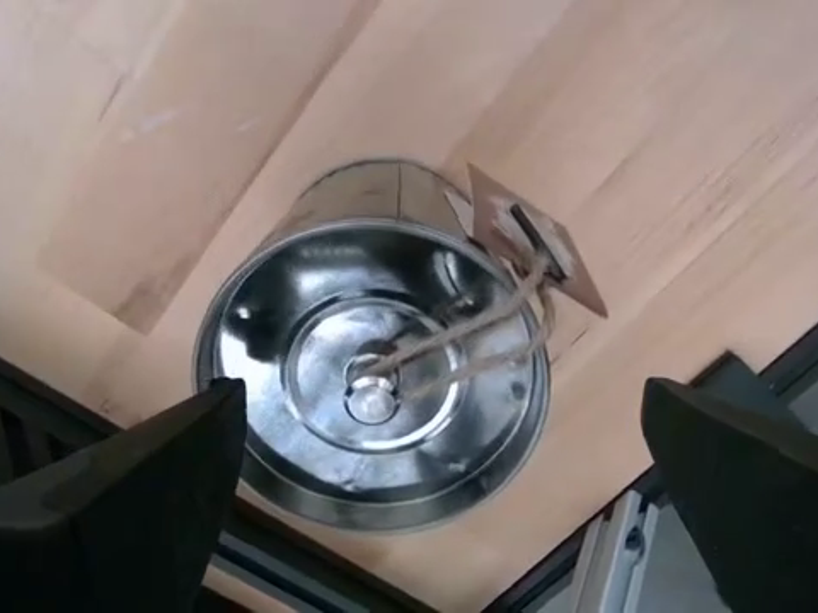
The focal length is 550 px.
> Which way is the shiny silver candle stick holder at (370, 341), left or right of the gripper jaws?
Left.
